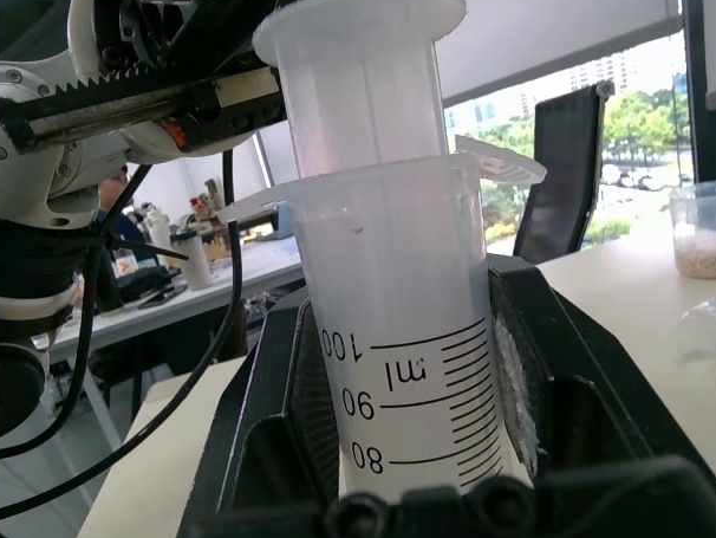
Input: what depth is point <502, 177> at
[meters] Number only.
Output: 0.093
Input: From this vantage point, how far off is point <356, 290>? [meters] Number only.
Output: 0.075
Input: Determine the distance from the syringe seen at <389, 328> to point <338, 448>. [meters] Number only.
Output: 0.025
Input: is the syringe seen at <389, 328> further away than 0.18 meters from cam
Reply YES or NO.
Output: NO
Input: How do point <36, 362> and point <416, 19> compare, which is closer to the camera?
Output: point <416, 19>
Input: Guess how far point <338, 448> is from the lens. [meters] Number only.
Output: 0.083
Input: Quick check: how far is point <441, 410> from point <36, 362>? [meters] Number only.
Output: 0.238
